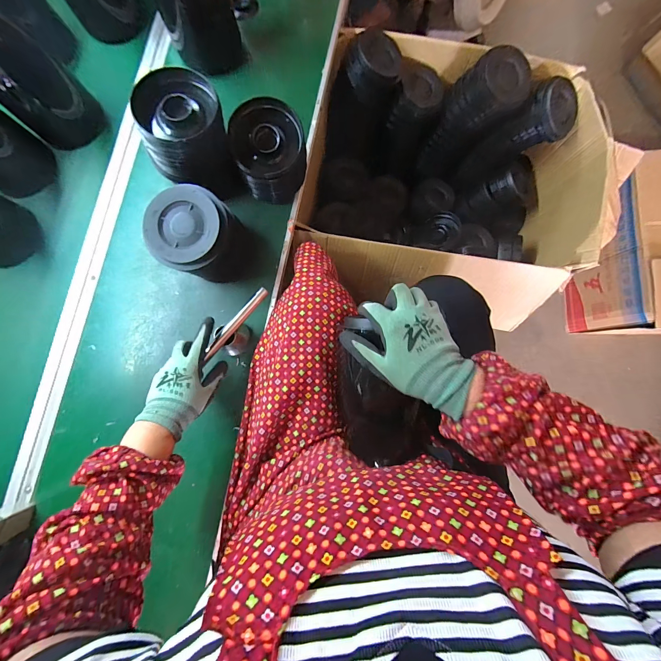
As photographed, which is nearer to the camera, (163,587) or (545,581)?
(545,581)

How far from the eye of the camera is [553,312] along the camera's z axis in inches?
52.43

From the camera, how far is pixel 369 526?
0.236 metres

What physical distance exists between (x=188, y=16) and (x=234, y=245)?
40.0 centimetres

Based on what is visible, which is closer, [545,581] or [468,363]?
[545,581]

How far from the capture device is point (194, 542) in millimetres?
493

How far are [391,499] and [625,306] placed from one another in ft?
4.247

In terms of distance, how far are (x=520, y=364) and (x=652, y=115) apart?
138.0cm

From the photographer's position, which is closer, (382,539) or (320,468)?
(382,539)

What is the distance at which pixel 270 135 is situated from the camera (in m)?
0.500

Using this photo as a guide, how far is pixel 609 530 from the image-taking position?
0.254 meters

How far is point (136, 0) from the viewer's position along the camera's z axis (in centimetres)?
63.5

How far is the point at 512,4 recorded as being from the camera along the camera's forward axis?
1560mm

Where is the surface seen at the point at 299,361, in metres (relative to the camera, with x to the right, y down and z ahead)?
(-0.044, 0.044, 0.423)

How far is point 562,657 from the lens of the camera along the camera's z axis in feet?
0.531

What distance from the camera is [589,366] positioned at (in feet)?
4.202

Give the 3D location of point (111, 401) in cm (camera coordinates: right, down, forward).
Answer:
(-39.6, 12.8, 53.6)

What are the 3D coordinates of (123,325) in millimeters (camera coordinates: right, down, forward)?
(-382, -10, 549)

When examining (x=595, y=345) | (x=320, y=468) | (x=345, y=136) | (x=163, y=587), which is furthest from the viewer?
(x=595, y=345)

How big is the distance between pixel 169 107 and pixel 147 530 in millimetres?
571

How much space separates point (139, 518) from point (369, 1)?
191.7 cm

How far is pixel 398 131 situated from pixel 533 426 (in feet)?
2.622

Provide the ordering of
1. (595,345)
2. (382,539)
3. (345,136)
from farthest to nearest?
(595,345), (345,136), (382,539)
